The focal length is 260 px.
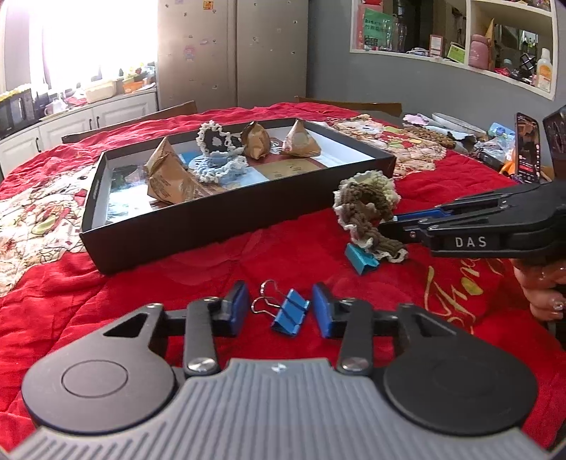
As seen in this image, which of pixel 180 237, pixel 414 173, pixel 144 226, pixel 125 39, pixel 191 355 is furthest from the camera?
pixel 125 39

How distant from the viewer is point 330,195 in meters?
0.248

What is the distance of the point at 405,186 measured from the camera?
300 millimetres

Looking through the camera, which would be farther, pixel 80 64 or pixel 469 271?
pixel 80 64

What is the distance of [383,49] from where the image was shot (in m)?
1.045

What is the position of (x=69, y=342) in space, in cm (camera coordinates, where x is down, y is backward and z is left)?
(7.7, -11.7, 13.7)

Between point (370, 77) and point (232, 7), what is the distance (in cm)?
85.1

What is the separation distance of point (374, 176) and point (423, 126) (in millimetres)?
621

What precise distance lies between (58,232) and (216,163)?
8.13 inches

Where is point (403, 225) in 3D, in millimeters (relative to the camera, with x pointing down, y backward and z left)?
(1, -187, -95)

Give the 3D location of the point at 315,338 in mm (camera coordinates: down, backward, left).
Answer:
(65, -140, -20)

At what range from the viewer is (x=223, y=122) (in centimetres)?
56.1

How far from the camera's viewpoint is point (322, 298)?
0.369 feet

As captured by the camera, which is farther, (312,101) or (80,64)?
(80,64)

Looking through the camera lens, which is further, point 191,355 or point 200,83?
point 200,83

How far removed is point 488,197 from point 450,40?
90.49 inches

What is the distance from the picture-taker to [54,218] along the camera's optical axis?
0.230 m

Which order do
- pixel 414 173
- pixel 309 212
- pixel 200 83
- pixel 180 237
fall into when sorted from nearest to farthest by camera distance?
pixel 180 237, pixel 309 212, pixel 414 173, pixel 200 83

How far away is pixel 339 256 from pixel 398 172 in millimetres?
206

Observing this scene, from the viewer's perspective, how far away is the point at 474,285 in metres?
0.160

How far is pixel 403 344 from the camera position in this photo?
2.73 inches

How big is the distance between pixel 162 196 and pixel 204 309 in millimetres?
168

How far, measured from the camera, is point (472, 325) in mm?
133
